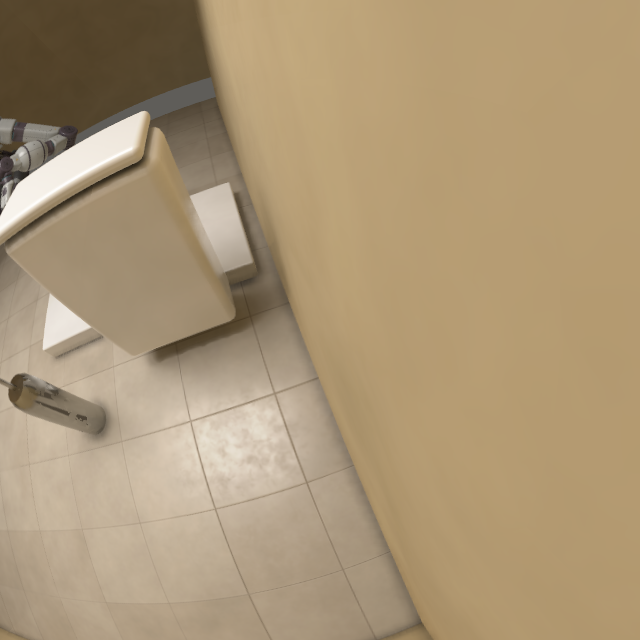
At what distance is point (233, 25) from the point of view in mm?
294

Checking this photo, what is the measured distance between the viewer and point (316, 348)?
2.286 ft

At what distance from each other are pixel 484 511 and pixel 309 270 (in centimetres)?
34.8

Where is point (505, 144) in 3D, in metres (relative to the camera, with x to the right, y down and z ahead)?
(0.044, -0.042, 0.056)

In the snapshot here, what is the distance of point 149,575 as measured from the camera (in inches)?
25.58

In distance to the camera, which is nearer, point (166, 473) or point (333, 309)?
point (333, 309)

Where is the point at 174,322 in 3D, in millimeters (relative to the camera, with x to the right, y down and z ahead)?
(-433, 7, 843)

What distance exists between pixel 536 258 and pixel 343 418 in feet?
2.088

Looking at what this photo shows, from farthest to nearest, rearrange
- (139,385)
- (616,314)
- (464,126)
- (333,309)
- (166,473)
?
1. (139,385)
2. (166,473)
3. (333,309)
4. (464,126)
5. (616,314)

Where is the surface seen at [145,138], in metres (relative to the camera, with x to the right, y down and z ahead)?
(-0.331, -0.344, 0.444)

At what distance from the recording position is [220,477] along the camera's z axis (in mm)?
826

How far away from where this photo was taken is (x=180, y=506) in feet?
2.550

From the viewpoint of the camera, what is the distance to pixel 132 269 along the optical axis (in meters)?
0.612

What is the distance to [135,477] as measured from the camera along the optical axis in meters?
0.815

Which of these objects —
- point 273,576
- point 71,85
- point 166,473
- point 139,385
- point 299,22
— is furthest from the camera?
point 71,85

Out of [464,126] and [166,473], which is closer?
[464,126]

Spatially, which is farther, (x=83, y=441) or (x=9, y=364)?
(x=9, y=364)

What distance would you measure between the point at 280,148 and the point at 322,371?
551 mm

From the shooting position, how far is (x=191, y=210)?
2.204ft

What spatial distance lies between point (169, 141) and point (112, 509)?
2267 millimetres

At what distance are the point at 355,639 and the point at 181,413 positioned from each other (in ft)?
3.087

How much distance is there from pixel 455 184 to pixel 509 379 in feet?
0.211

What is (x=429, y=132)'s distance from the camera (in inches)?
3.17
